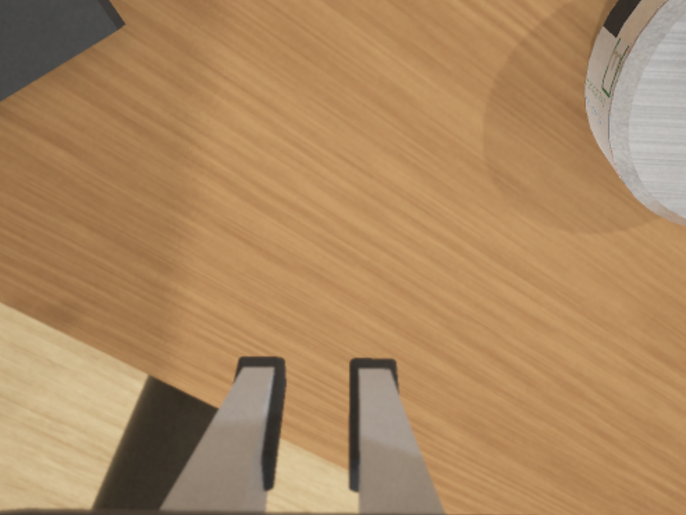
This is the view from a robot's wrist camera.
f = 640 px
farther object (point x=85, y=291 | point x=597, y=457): Point x=597, y=457.
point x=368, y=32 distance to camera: 20.2 centimeters.
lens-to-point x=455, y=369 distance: 27.8 centimeters.
